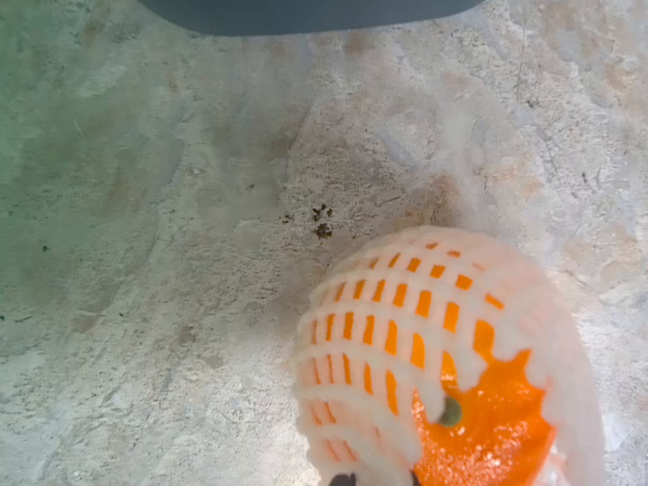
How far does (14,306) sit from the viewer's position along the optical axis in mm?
154

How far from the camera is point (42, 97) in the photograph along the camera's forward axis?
0.15 metres

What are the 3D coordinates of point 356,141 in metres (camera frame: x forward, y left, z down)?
(0.146, -0.012, -0.032)

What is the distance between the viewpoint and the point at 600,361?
152mm

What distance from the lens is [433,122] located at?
0.14 m

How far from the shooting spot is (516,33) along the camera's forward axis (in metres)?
0.14

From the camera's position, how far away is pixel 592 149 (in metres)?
0.14

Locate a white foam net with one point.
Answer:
[377,321]

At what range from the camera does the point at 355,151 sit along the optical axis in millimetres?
147

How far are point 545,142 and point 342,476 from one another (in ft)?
0.41

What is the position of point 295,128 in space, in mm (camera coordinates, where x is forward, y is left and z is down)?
(147, 9, -36)

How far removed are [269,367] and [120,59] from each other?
0.11m

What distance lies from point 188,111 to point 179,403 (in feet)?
0.31

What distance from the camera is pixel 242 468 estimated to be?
0.517ft

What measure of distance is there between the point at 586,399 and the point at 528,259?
0.157 ft
